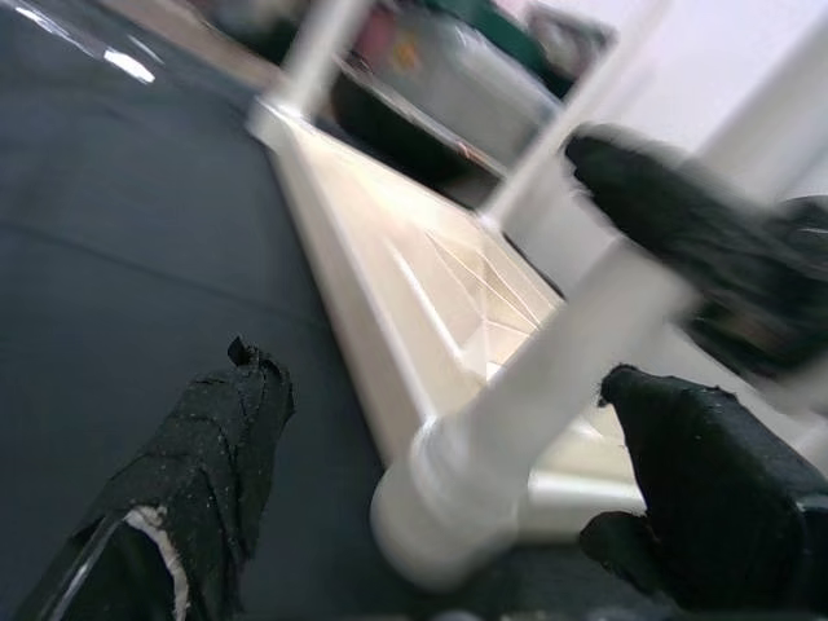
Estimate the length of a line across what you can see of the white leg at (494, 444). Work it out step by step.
Physical span ~ 14.8 cm
Opposite edges: (401, 570), (639, 251)
Span in the image = sqrt((639 - 401)**2 + (570 - 251)**2) = 398 px
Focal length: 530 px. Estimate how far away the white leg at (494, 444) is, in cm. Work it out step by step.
Depth = focal length * physical span / span in the image = 530 * 14.8 / 398 = 19.7 cm
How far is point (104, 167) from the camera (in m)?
0.315
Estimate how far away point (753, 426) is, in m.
0.076
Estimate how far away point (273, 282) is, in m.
0.321
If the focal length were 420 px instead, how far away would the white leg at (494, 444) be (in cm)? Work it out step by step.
Depth = focal length * physical span / span in the image = 420 * 14.8 / 398 = 15.6 cm
